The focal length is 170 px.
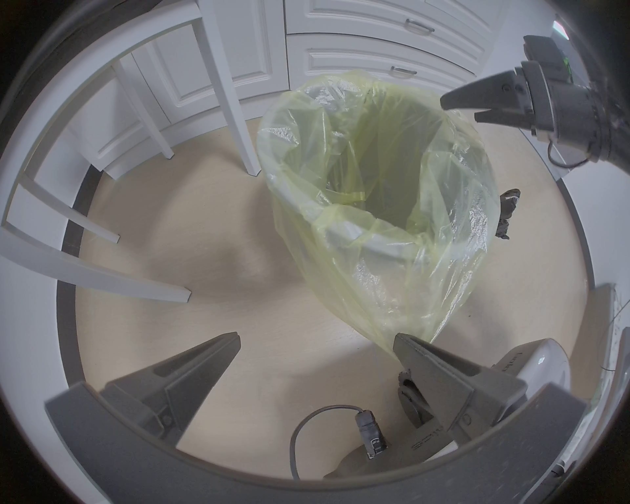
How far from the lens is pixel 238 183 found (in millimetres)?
385

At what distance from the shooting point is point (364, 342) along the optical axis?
28.4 centimetres

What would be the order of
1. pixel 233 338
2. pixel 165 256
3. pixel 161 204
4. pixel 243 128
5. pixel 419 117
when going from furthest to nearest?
pixel 161 204, pixel 165 256, pixel 243 128, pixel 419 117, pixel 233 338

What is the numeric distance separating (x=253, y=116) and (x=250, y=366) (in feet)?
2.338

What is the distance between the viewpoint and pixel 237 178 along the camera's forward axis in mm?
391

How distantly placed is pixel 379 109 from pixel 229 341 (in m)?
0.286

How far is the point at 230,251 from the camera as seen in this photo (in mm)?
332

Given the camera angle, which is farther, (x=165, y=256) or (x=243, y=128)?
(x=165, y=256)

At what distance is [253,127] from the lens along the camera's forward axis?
1.523 ft

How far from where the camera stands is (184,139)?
0.445 meters

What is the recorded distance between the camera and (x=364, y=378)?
262 mm

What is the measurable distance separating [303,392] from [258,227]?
33.7 centimetres

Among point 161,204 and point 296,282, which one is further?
point 161,204

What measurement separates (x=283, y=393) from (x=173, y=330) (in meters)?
0.261

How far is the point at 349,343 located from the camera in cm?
28.3

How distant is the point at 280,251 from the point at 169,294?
228 millimetres

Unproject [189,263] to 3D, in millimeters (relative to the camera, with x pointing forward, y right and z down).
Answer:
(323, -276, 24)

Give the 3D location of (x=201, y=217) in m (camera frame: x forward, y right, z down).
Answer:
(0.356, -0.271, -0.085)

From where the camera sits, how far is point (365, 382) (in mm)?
260

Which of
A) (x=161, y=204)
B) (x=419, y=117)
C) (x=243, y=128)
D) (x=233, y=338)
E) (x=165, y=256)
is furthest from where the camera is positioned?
(x=161, y=204)

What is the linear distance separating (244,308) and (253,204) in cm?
22.4

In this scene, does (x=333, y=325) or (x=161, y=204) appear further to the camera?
(x=161, y=204)

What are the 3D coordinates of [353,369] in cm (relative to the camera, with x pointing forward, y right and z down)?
(26.8, 7.0, 21.2)
